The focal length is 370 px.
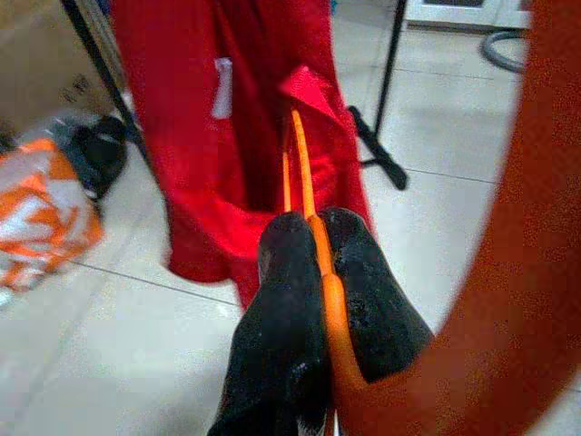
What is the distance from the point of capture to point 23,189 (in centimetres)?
74.9

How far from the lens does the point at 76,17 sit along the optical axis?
64.6cm

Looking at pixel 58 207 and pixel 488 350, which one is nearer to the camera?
pixel 488 350

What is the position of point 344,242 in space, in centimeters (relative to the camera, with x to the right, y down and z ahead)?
(1.1, 0.6, 7.6)

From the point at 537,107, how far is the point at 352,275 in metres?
0.04

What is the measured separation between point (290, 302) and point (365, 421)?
0.03 metres

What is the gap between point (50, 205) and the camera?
31.51 inches

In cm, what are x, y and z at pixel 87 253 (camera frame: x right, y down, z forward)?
(-52.8, 10.2, 95.4)

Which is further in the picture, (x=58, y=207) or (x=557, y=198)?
(x=58, y=207)

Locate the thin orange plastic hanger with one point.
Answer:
(308, 195)

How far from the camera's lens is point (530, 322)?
0.06 meters

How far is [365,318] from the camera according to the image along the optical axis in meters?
0.06

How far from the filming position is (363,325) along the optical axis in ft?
0.20

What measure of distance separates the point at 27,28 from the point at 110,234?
55.1cm

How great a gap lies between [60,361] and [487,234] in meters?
0.98

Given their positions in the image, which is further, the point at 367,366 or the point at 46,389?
the point at 46,389

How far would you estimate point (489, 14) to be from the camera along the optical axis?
4.084 feet

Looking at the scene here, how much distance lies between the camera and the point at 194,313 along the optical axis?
839mm
